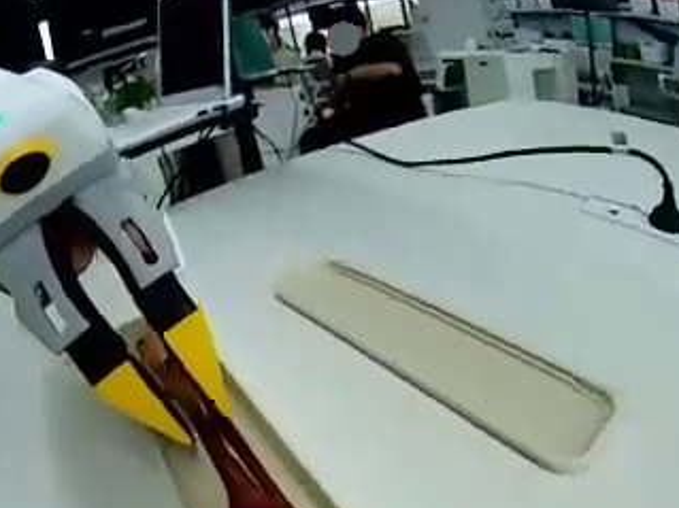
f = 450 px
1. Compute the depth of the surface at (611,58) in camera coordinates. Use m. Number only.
3.6
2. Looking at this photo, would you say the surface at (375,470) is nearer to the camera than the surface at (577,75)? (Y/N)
Y
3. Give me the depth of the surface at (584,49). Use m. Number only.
3.4
